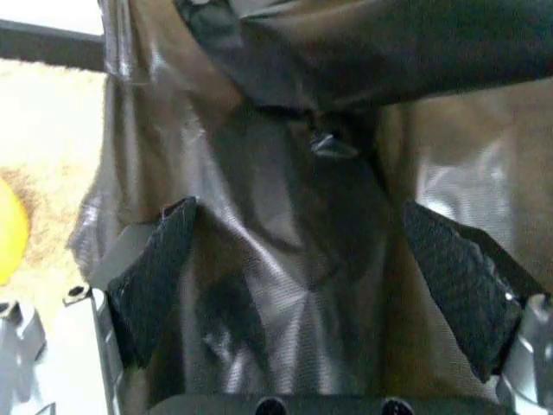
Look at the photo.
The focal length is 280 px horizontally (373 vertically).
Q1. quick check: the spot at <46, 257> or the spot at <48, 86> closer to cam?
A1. the spot at <46, 257>

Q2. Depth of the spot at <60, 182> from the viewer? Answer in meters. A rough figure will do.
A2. 0.36 m

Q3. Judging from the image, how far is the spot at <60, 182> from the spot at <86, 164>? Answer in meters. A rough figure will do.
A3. 0.03 m

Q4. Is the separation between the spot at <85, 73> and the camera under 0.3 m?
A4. no

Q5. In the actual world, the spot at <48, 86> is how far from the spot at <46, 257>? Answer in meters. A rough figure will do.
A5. 0.19 m

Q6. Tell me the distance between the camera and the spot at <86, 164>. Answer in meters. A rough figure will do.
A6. 0.38 m

